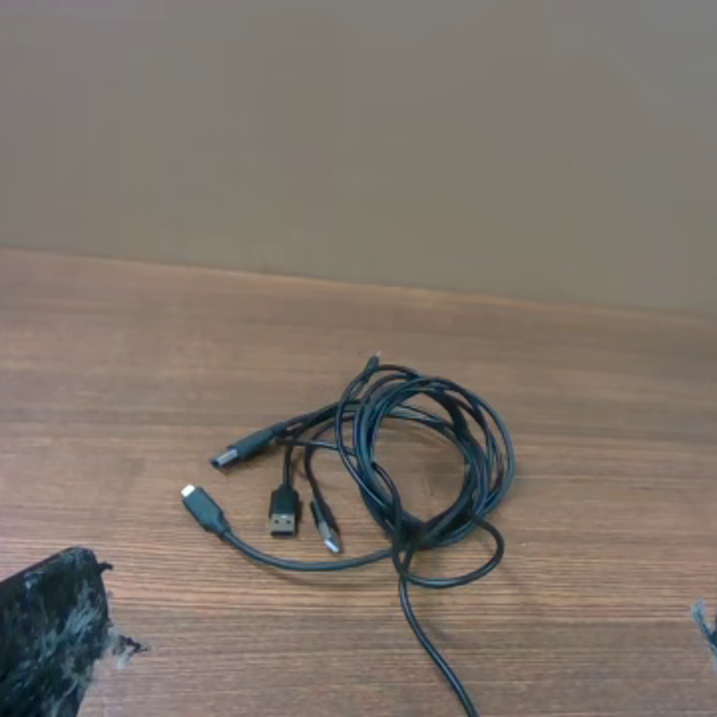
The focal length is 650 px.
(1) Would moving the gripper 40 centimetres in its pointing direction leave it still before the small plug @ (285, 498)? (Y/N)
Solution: N
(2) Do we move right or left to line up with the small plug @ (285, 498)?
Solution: That's left.
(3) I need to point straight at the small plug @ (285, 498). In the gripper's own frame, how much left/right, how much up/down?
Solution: Go 7.2 centimetres to the left and 14.5 centimetres down.
